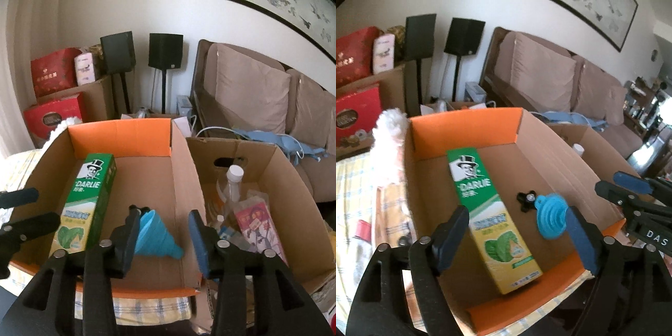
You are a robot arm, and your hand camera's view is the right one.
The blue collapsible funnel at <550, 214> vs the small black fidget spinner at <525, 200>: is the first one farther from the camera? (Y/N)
N
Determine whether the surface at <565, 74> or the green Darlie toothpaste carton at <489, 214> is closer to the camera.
The green Darlie toothpaste carton at <489, 214>
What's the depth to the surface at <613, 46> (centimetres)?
110.6 centimetres
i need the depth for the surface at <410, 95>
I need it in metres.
0.724 metres
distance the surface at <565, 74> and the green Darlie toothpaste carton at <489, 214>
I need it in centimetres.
108.9 centimetres
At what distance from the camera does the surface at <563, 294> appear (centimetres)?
16.6 centimetres
